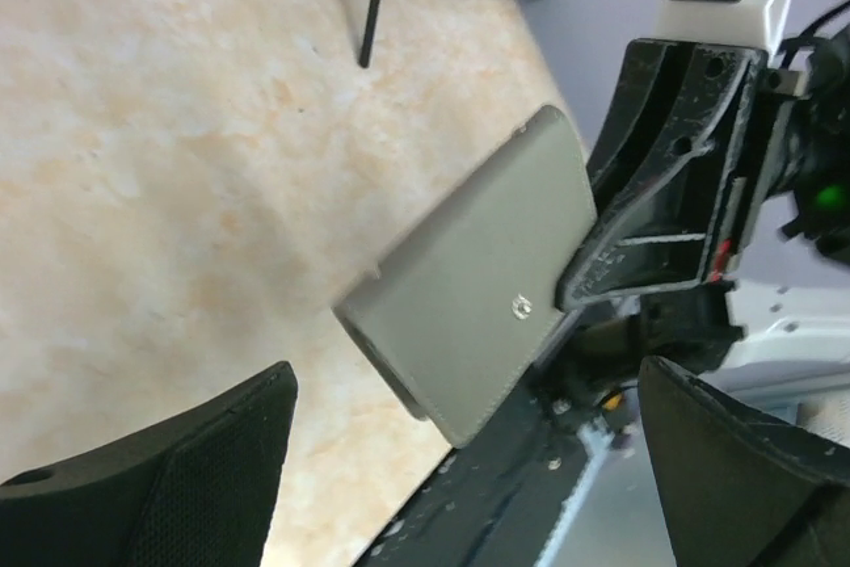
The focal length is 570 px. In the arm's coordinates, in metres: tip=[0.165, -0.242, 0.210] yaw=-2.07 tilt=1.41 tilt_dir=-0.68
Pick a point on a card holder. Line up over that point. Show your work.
Card holder: at (451, 316)
Going straight down, the gripper lands at: (171, 463)
Gap right in the image ~ 0.017 m
Gap up in the image ~ 0.029 m
Image right, in the arm's axes = (cos(yaw), sin(yaw)) = (cos(-2.07), sin(-2.07)) = (-0.479, -0.878)
Image up, in the arm's axes = (-sin(yaw), cos(yaw)) = (0.878, -0.479)
Move = gap right * image right + gap up * image up = 0.017 * (-0.479, -0.878) + 0.029 * (0.878, -0.479) = (0.017, -0.029) m
New position = tip + move = (0.165, -0.242) + (0.017, -0.029) = (0.182, -0.271) m
Length of the move = sqrt(0.017**2 + (-0.029)**2) = 0.034 m
Lined up before moving (within 0.02 m)? 0.034 >= 0.02, so no
